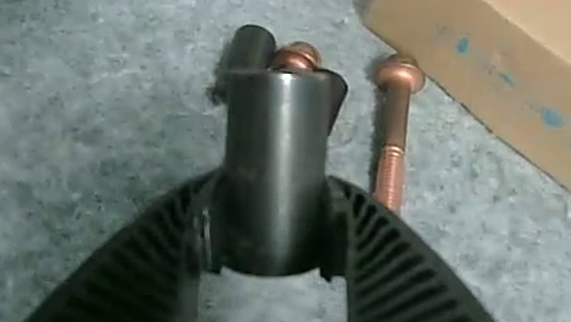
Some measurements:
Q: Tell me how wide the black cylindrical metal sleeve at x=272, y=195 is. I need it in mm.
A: About 19 mm.
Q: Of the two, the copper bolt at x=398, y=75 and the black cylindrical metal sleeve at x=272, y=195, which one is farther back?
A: The copper bolt.
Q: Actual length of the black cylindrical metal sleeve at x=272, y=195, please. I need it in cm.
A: About 3.6 cm.
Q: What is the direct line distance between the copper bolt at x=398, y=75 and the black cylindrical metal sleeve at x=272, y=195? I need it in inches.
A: About 5.7 in.
